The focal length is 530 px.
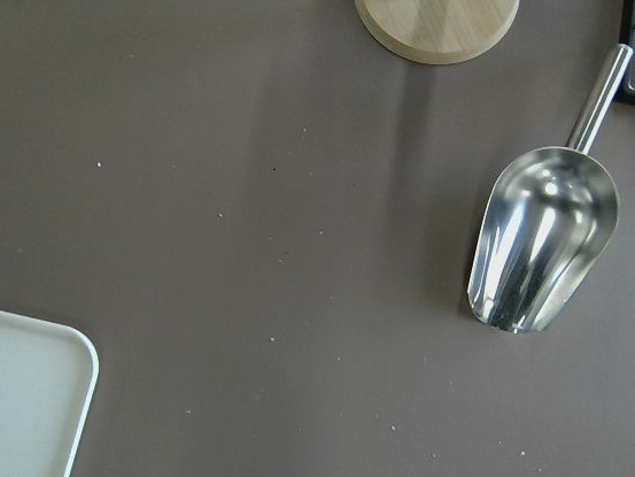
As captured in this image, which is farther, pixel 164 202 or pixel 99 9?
pixel 99 9

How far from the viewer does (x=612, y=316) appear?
0.425 metres

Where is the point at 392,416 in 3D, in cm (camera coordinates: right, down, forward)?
(5.9, 14.0, 41.4)

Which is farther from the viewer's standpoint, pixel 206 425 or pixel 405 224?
pixel 405 224

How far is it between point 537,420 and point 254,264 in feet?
0.848

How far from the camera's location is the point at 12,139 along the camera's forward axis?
1.532 ft

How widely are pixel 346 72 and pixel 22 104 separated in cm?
28.4

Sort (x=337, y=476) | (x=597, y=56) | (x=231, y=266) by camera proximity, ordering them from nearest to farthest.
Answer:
1. (x=337, y=476)
2. (x=231, y=266)
3. (x=597, y=56)

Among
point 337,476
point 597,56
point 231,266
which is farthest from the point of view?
point 597,56

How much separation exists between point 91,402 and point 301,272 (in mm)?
195

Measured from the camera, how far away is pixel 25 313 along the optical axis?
0.437 meters

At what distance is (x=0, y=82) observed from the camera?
47.8 cm

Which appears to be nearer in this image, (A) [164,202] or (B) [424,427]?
(B) [424,427]

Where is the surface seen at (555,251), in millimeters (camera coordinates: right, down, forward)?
(189, 10, 416)

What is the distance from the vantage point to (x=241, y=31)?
0.483 meters

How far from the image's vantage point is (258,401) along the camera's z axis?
419 mm

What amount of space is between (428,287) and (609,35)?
28.6cm

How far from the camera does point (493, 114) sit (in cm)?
46.3

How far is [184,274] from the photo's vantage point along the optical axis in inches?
17.35

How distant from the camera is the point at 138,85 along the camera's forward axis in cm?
47.5

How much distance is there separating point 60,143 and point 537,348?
0.436 m

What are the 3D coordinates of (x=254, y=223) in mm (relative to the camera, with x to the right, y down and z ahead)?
(-53, -12, 448)

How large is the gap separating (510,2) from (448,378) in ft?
1.095
